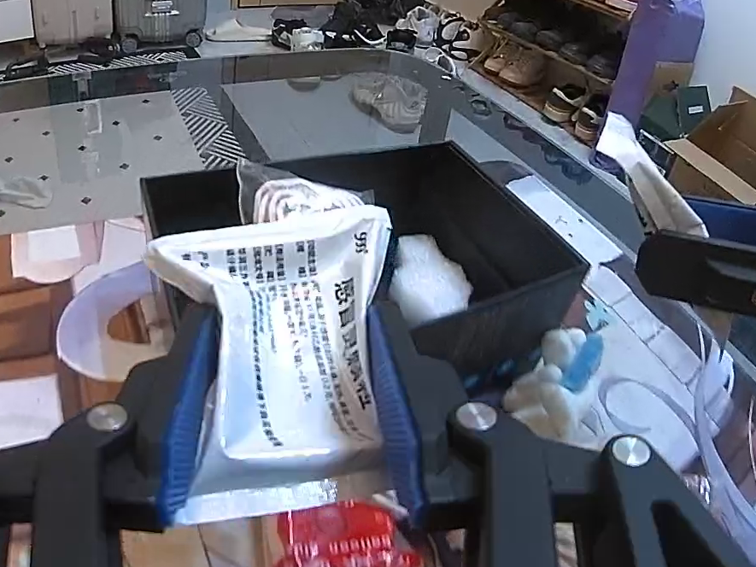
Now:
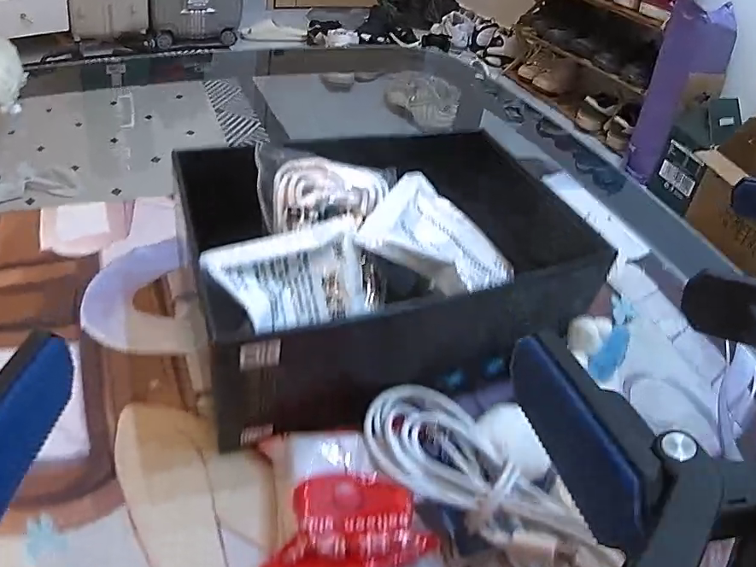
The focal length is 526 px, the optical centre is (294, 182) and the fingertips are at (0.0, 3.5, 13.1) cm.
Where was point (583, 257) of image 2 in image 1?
[557, 273]
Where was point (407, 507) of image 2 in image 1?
[388, 528]
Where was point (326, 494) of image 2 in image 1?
[309, 519]
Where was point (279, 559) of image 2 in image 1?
out of view
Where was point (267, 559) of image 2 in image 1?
out of view
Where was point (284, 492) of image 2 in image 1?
[269, 518]
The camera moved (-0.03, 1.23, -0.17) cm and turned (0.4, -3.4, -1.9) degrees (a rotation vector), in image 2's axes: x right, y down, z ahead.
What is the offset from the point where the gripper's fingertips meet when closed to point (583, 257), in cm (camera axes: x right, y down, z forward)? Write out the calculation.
Same point in image 1: (557, 273)
Lens distortion: large, but it has little effect on this depth
Corrected for the turn = (557, 273) rotated by (-0.4, 3.4, 1.9) degrees = (594, 289)
Parallax in y = 289 - 257 = 32 px
Pixels from centre = 289 - 182 = 107 px
Depth = (focal length * move down - pixels from centre * move ahead) / parallax = (526 * 1.23 - 107 * (-0.17)) / 32 = (646.98 - (-18.19)) / 32 = 665.17 / 32 = 20.8 cm
Right of the camera ~ 12.9 cm
Down from the camera ~ 3.4 cm
Offset = (right, down, depth) - fingertips = (12.9, 3.4, 20.8) - (0.0, 3.5, 13.1) = (12.9, -0.1, 7.7) cm
Would the fingertips close on that exact spot? no
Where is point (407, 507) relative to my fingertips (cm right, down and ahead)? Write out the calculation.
Same point in image 1: (388, 528)
Lens distortion: too large to triangulate
Depth by eye ~ 15.3 cm
Right of the camera ~ 3.9 cm
Down from the camera ~ 11.2 cm
Offset = (right, down, depth) - fingertips = (3.9, 11.2, 15.3) - (0.0, 3.5, 13.1) = (3.9, 7.7, 2.2) cm
Would the fingertips close on that exact spot? no
